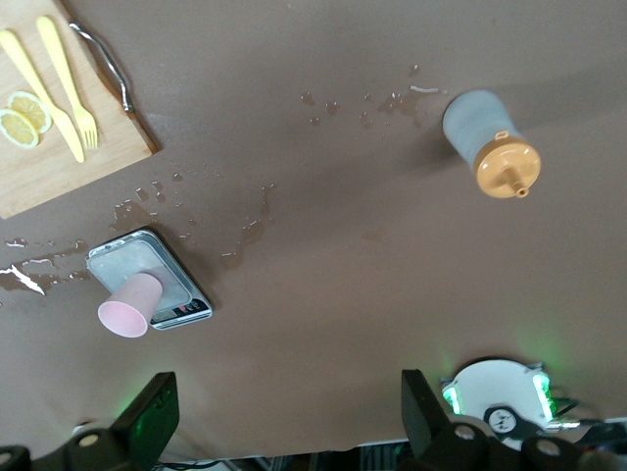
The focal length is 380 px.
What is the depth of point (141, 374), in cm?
88.1
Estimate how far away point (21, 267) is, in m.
0.73
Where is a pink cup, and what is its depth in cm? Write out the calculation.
Location: (127, 311)
Opposite edges: (118, 289), (148, 322)
Size in pixels = sqrt((148 - 118)^2 + (322 - 289)^2) = 45 px
Real size: about 6.9 cm
Depth = focal length * real size / size in pixels = 380 * 6.9 / 45 = 58.3 cm
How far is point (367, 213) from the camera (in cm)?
56.4
